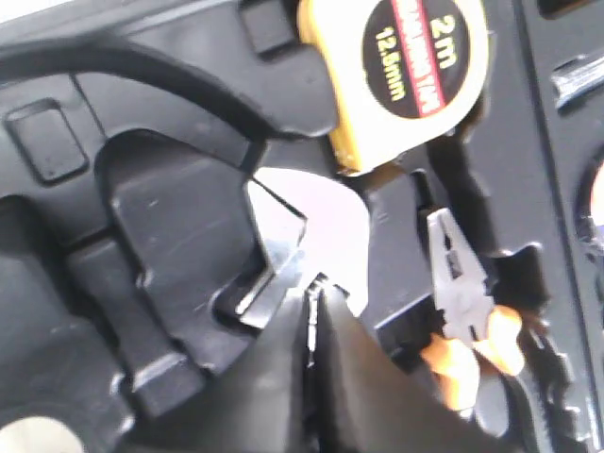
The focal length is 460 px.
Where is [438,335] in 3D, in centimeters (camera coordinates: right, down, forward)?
(5.7, 5.4, 19.5)

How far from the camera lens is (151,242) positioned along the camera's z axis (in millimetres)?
127

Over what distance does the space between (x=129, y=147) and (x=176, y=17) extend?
36 mm

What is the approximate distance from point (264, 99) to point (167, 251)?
51 mm

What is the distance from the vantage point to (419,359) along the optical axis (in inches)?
7.59

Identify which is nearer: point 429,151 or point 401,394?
point 401,394

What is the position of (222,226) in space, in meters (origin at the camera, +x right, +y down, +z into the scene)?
(-0.023, 0.006, 0.136)

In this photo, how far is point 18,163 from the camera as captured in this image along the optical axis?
118 mm

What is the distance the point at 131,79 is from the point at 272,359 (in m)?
0.088

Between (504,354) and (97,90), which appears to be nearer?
(97,90)

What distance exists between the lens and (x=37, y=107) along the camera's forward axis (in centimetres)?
11.9

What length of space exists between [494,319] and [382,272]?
70 millimetres

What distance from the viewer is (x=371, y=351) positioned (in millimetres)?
86

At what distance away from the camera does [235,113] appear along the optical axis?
13.7 centimetres

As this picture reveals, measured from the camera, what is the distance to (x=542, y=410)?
0.762ft

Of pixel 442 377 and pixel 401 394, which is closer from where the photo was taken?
pixel 401 394

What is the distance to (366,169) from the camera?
150 mm
